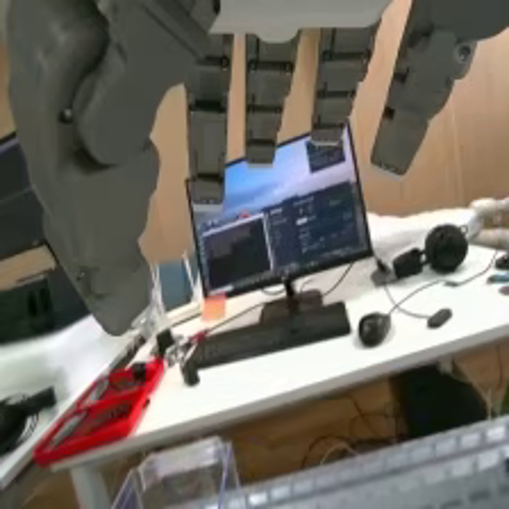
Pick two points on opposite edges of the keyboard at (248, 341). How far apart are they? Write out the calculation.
Actual size: about 42.4 cm
Endpoints: (191, 356), (345, 318)
Size in the image = sqrt((345 - 191)^2 + (356 - 318)^2) = 159 px
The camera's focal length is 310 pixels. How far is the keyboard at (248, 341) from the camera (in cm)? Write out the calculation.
Depth = focal length * actual size / size in the image = 310 * 42.4 / 159 = 82.7 cm
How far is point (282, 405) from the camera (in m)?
0.62
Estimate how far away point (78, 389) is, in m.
0.93
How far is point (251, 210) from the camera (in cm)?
98.8
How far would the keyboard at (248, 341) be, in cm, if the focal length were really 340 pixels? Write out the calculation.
Depth = focal length * actual size / size in the image = 340 * 42.4 / 159 = 90.7 cm
